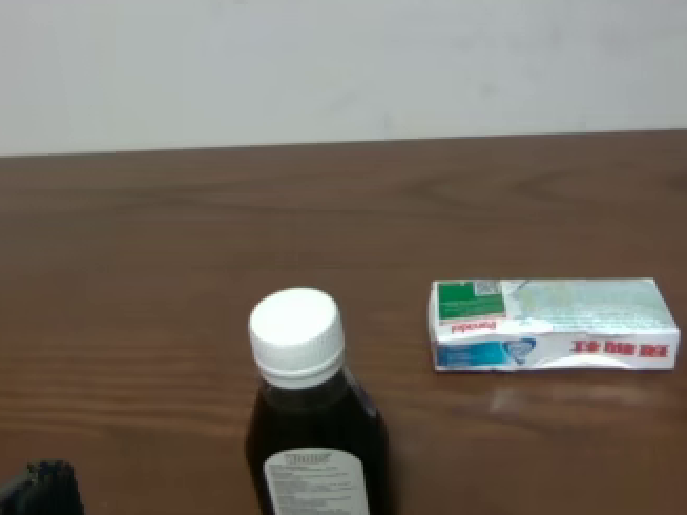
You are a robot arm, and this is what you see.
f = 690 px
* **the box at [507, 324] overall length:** 11.9 centimeters
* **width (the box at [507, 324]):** 4.6 centimeters
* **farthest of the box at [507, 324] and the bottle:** The box
